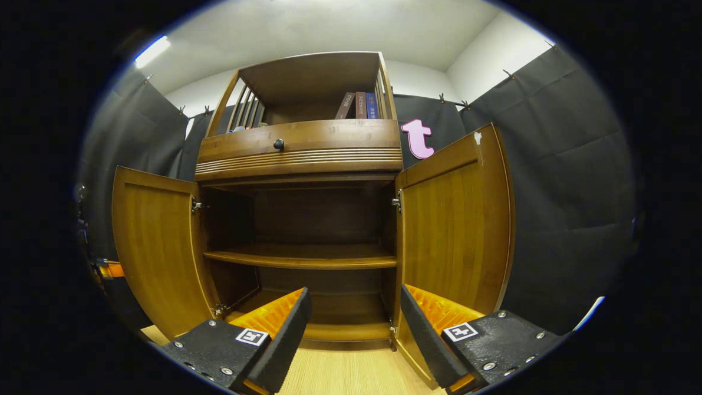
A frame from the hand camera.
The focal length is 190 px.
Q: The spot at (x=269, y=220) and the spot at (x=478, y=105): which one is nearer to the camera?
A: the spot at (x=269, y=220)
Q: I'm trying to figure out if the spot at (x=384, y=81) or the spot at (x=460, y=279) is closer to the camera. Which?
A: the spot at (x=460, y=279)
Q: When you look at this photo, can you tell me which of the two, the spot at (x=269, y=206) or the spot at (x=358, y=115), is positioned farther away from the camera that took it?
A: the spot at (x=269, y=206)
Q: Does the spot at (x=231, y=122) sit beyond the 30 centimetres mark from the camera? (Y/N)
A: Y
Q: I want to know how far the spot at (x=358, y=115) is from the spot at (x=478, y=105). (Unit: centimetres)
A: 106.9 centimetres
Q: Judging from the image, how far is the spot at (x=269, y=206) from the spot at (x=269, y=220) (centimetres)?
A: 7.6 centimetres
